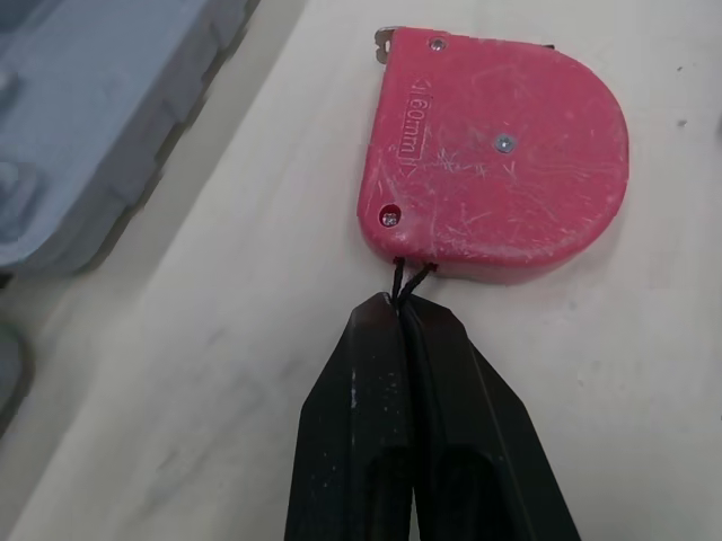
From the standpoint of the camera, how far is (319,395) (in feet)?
0.219

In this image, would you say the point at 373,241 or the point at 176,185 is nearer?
the point at 373,241

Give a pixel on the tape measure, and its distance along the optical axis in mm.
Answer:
(503, 147), 99 mm

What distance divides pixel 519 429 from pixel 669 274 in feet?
0.232

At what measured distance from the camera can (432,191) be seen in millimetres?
97

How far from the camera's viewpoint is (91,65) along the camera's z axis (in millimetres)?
121

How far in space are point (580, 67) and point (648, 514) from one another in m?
0.101

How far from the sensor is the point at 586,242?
9.4 cm

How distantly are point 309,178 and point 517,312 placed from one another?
0.063 m

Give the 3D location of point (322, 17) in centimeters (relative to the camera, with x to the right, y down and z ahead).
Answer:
(-1.2, -7.8, 13.2)

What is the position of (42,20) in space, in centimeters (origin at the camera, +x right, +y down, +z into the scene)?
(-9.2, -7.4, 12.6)

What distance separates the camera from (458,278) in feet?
0.352

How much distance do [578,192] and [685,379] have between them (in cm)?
4.9

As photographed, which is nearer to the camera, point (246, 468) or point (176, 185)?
point (246, 468)

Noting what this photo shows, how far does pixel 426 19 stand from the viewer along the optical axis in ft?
0.431

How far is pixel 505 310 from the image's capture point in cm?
10.5

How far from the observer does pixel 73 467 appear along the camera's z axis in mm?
99
